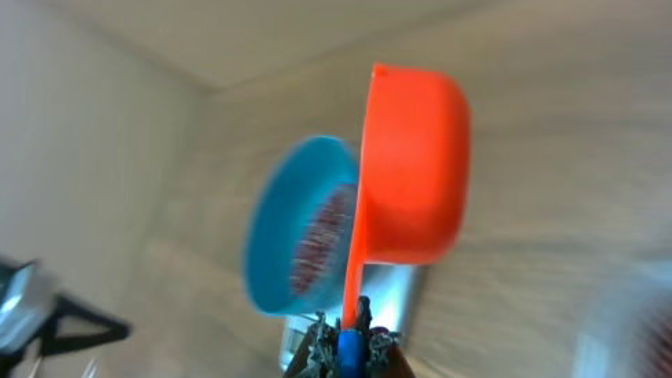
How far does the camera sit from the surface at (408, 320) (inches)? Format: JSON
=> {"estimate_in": 15.5}
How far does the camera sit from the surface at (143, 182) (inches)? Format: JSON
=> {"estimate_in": 43.2}
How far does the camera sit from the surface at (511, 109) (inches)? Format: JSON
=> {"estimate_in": 15.3}
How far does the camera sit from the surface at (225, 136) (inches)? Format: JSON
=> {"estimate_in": 37.1}
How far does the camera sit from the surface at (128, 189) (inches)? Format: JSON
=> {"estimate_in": 42.4}
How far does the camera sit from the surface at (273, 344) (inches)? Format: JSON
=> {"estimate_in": 21.2}
